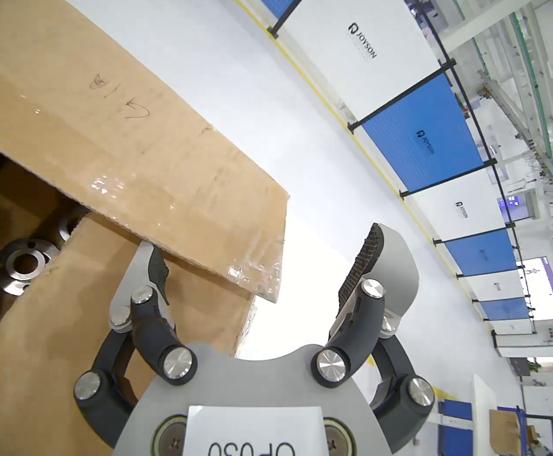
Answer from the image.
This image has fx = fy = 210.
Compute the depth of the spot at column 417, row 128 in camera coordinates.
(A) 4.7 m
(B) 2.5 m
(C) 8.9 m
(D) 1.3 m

B

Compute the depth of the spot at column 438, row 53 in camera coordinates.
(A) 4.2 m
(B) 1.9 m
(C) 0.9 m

B

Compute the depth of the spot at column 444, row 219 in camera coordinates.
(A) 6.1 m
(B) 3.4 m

B

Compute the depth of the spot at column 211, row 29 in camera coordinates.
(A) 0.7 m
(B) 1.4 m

B

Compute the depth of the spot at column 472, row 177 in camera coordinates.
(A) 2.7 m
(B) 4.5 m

A

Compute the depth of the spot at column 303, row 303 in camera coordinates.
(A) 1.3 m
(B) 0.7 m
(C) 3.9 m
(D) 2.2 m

A

